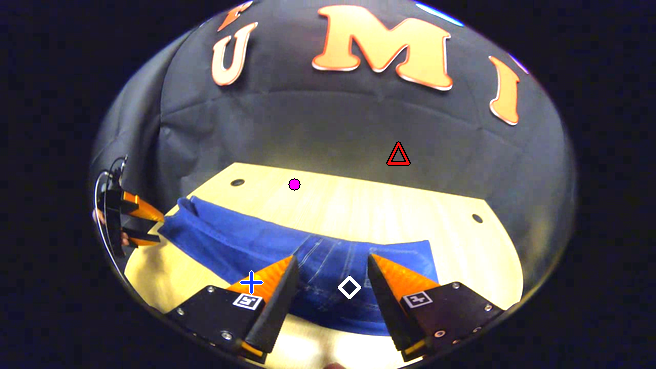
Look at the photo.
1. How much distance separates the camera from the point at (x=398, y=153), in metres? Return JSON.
{"value_m": 0.425}
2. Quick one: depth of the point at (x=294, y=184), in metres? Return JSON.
{"value_m": 0.490}
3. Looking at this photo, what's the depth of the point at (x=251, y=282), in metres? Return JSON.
{"value_m": 0.093}
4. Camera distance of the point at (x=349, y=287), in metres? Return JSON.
{"value_m": 0.207}
